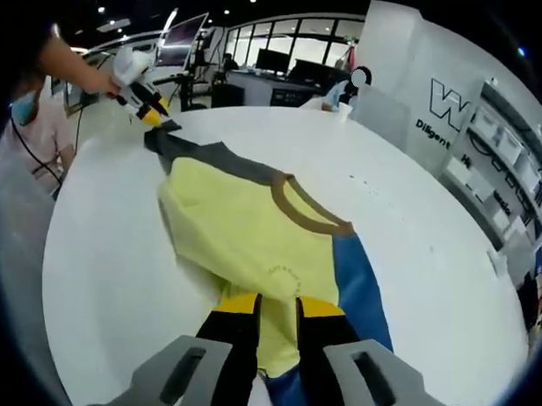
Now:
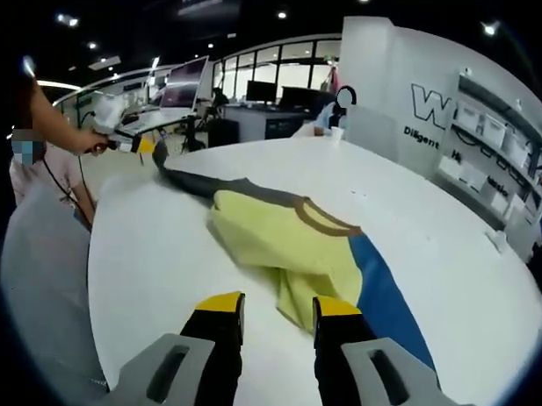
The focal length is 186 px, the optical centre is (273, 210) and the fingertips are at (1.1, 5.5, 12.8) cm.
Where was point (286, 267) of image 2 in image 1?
[236, 269]
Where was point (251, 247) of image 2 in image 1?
[192, 238]
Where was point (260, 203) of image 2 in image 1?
[228, 178]
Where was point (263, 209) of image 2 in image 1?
[231, 185]
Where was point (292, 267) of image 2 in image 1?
[244, 270]
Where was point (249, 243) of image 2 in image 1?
[189, 232]
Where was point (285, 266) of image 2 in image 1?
[235, 268]
